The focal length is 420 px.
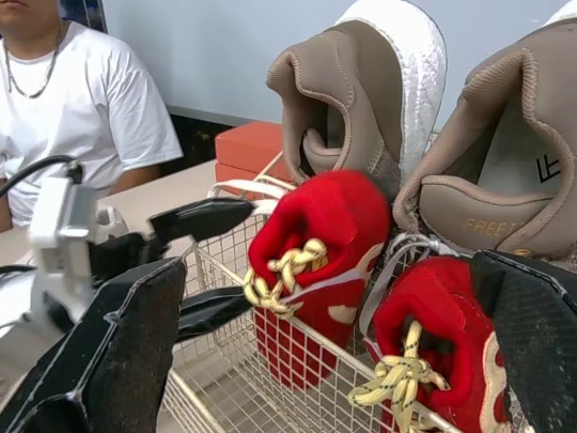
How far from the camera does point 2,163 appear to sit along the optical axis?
95.9 cm

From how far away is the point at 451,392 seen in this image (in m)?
0.17

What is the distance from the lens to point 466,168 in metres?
0.22

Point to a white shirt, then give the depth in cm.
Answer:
(56,104), 88.7 cm

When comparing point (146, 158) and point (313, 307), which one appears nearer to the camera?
point (313, 307)

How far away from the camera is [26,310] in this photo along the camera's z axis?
22.8cm

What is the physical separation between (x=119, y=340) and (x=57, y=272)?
17.5cm

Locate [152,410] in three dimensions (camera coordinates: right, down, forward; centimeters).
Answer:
(-2.6, 3.7, 7.8)

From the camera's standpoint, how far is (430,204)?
8.39 inches

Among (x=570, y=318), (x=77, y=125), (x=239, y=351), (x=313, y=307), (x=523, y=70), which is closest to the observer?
(x=570, y=318)

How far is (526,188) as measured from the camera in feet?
0.72

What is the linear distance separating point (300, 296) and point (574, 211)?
0.432 ft

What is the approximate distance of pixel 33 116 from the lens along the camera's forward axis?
0.89 m

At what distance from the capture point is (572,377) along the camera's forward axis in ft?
0.21

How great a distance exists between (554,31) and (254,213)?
0.20 m

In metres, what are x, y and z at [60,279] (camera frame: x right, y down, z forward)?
(-0.119, 0.033, 0.217)

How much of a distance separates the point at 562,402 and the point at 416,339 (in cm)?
11.7

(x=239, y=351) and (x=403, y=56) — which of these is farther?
(x=239, y=351)
